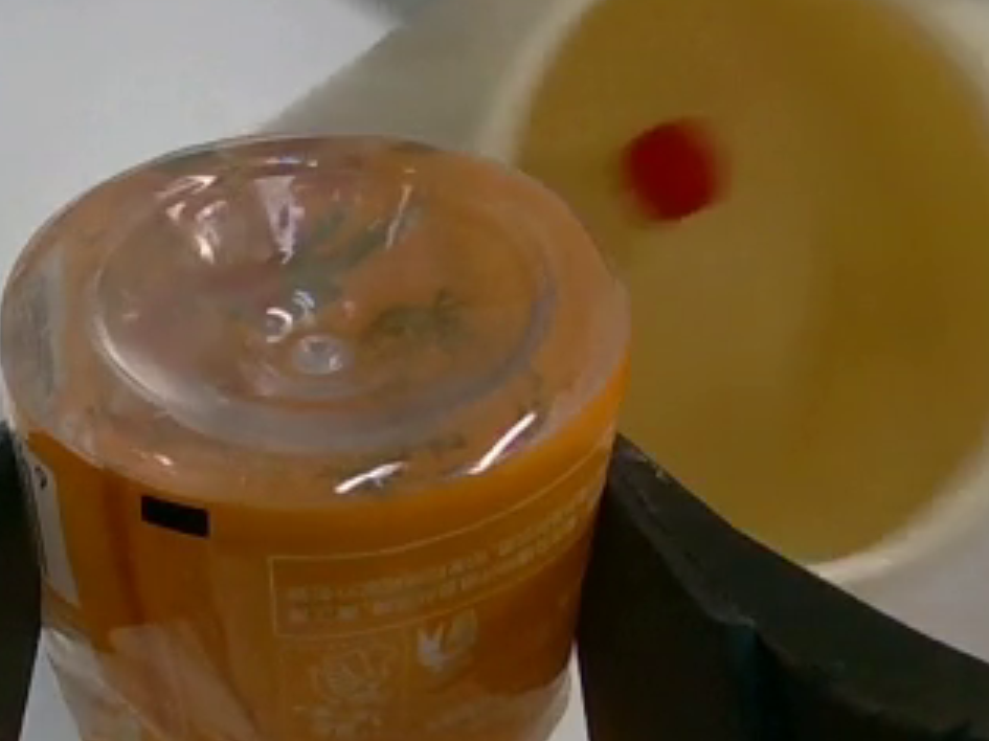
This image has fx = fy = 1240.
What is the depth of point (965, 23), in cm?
28.3
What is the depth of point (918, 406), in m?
0.297
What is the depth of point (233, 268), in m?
0.132
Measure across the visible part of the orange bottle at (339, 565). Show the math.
Physical size: about 5.4 cm
Opposite edges: (42, 565), (582, 565)
Size in pixels = 582 - 42 = 540 px
